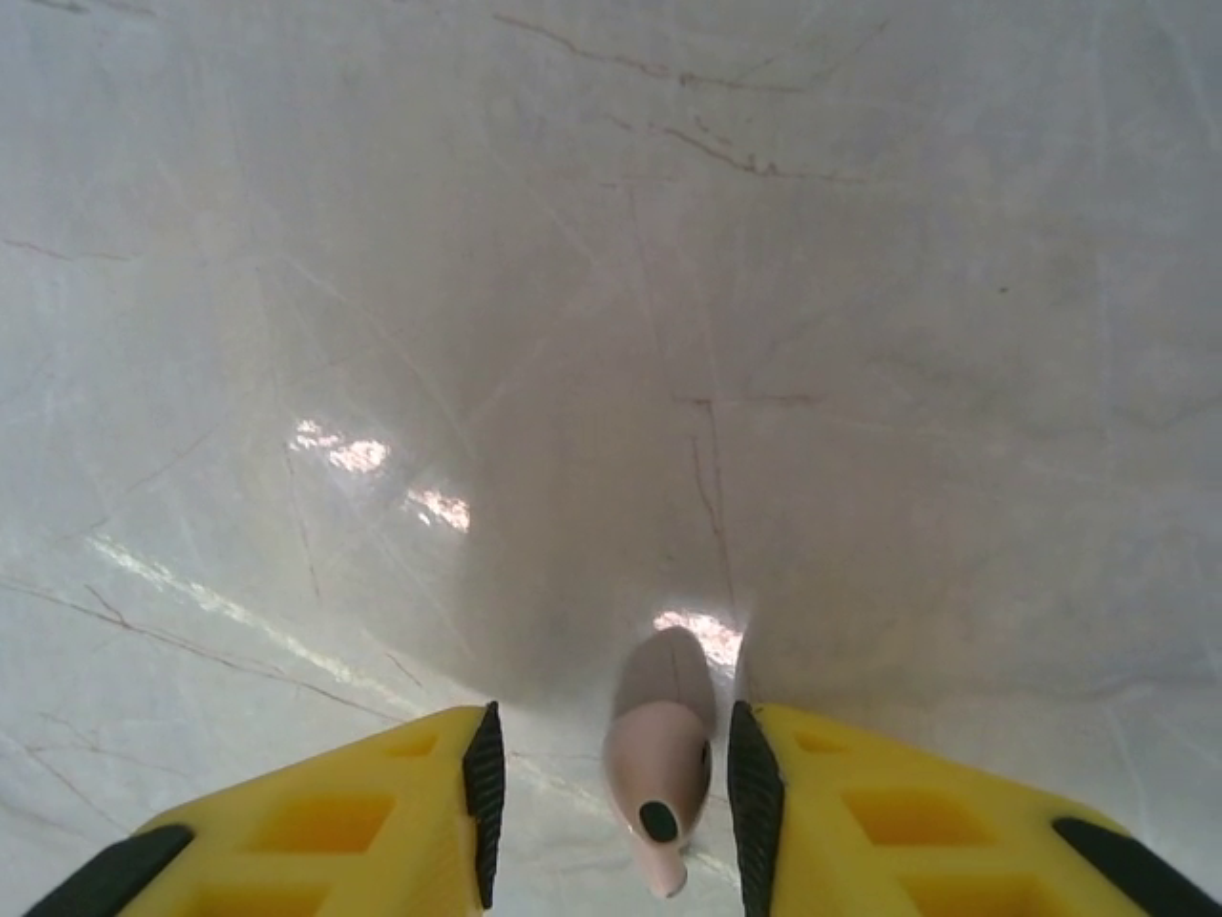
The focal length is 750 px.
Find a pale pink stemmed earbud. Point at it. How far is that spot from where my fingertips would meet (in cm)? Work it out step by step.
Where the fingertips would meet: pixel (614, 744), depth ~ 9.3 cm
Pale pink stemmed earbud: pixel (659, 767), depth ~ 8.7 cm
Forward = object depth - fingertip depth = 8.7 - 9.3 = -0.6 cm
Right of the fingertips ~ 0.5 cm
Down from the fingertips ~ 0.0 cm
Distance = sqrt(forward**2 + right**2 + down**2) = sqrt((-0.6)**2 + 0.5**2 + 0.0**2) = 0.8 cm
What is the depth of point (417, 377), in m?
0.09
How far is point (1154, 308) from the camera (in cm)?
6.8
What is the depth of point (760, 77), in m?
0.07
